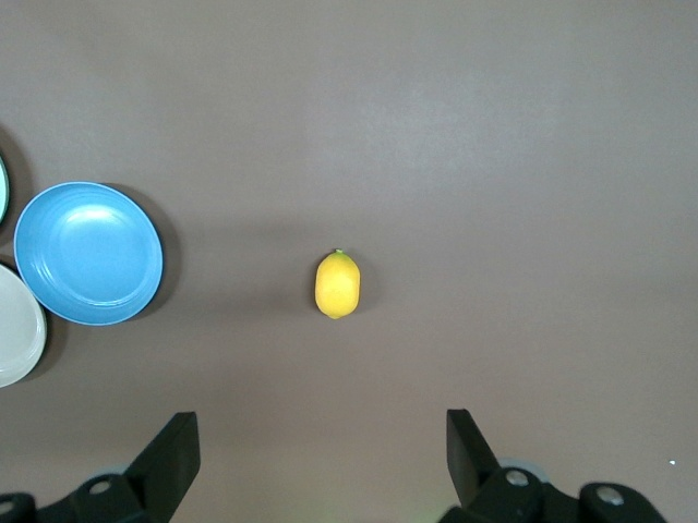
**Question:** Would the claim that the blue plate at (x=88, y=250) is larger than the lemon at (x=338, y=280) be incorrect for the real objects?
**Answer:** no

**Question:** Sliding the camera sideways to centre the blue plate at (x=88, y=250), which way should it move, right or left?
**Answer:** left

